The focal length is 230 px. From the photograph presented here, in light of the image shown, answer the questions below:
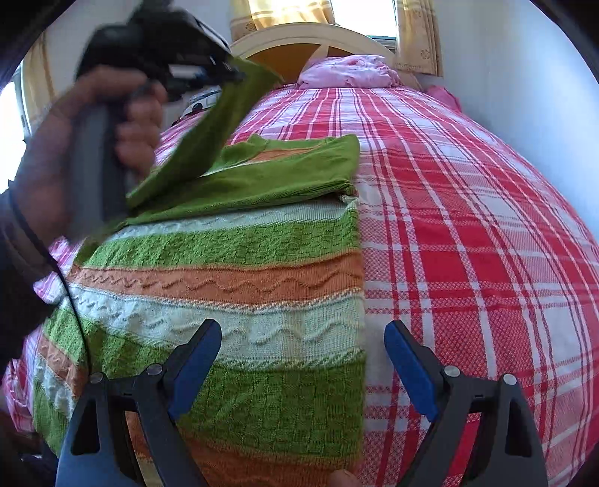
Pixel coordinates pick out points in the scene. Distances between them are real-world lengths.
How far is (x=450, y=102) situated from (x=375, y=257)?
5.561 ft

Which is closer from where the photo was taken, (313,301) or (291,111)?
(313,301)

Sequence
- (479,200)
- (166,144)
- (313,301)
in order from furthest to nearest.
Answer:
(166,144) > (479,200) > (313,301)

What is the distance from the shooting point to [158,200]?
0.898 ft

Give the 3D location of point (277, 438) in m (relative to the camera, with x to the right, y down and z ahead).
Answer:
(-0.012, 0.089, 0.089)

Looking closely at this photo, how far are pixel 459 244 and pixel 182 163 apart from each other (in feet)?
1.000

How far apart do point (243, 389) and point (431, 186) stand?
0.893 feet

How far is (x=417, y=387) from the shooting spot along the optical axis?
0.069m

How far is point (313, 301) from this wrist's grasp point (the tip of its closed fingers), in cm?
1.6

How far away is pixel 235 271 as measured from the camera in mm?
169

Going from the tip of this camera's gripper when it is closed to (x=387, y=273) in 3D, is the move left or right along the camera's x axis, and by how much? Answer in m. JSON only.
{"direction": "right", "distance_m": 0.059}

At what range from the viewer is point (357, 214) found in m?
0.189

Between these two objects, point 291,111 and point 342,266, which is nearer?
point 342,266

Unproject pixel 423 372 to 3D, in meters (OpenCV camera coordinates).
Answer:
(0.044, 0.041, 0.068)

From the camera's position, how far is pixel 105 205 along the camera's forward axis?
0.340 feet

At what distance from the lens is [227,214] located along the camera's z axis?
0.230 m

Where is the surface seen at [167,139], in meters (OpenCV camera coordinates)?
(-0.558, -0.500, 0.754)

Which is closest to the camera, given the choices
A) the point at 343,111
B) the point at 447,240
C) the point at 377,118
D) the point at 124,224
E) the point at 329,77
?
the point at 447,240

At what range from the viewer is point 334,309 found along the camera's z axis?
0.435 feet

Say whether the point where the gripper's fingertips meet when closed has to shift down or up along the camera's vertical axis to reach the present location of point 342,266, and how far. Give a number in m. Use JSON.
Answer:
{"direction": "up", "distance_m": 0.031}

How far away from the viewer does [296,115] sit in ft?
1.768

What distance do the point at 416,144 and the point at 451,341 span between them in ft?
1.109

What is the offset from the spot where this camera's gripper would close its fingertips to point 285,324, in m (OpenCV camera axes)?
(-0.011, 0.002, 0.003)

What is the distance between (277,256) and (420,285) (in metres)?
0.105

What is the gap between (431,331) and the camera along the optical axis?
116mm

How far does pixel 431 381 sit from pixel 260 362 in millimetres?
90

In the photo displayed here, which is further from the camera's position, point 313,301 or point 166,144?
point 166,144
